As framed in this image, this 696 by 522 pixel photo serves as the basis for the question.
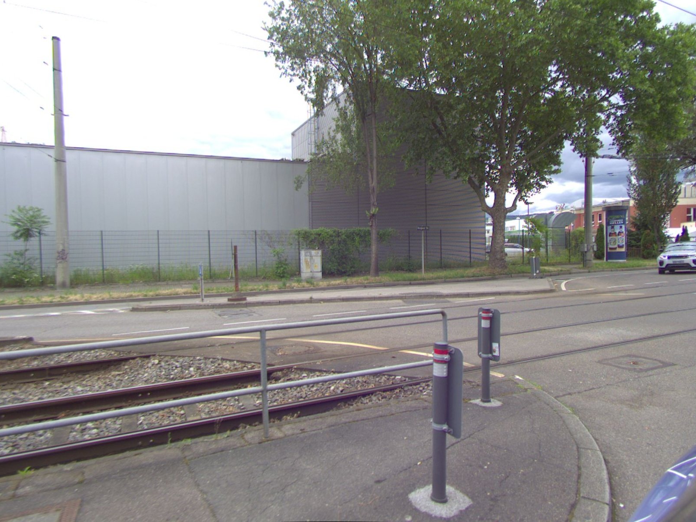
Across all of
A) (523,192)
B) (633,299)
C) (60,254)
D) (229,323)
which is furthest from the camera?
(523,192)

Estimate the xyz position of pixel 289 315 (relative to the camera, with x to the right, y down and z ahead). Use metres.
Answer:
(-1.45, 1.28, 10.61)

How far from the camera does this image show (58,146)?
18915 millimetres

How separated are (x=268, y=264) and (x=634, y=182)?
92.7 feet

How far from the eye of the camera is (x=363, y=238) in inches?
1029

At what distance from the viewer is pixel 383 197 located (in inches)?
1190

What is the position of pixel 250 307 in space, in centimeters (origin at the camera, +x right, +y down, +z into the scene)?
(-288, 132, 1271)

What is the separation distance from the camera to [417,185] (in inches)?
1234

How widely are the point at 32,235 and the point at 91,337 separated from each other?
14962 millimetres

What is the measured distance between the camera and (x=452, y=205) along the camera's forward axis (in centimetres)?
3276

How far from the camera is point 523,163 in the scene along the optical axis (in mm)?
31544

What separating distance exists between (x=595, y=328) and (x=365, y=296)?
271 inches

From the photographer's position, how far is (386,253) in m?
27.1

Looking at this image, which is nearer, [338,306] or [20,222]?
[338,306]

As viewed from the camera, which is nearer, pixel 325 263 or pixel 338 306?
pixel 338 306

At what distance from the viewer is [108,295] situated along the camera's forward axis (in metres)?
16.8

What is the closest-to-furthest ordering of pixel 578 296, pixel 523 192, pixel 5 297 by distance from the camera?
1. pixel 578 296
2. pixel 5 297
3. pixel 523 192

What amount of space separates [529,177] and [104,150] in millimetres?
28086

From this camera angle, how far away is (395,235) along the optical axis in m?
27.2

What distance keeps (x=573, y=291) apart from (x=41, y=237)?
24.6 metres

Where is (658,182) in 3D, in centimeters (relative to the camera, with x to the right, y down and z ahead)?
(2248, -548, 3192)

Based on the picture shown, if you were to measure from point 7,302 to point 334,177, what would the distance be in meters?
16.0

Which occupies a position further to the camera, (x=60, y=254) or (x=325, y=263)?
(x=325, y=263)
